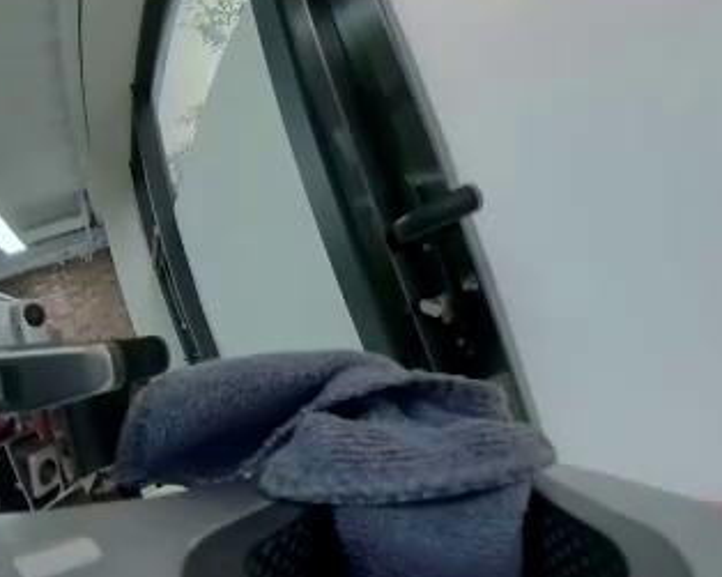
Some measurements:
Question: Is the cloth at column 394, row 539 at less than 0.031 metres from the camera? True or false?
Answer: false

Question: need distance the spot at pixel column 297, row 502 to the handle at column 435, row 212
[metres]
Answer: ~0.271 metres

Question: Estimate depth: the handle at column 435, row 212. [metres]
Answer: ~0.305 metres

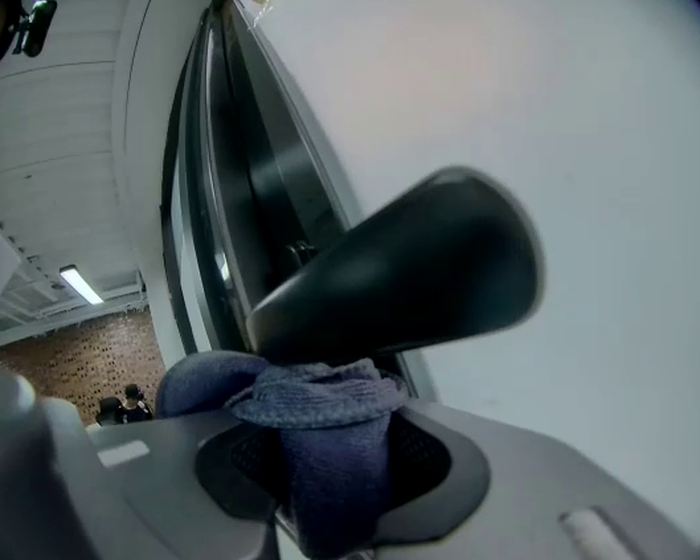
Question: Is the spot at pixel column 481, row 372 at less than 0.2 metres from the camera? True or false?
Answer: true

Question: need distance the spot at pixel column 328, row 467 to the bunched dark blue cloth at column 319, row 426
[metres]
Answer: ~0.023 metres

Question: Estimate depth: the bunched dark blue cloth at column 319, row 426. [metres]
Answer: ~0.062 metres

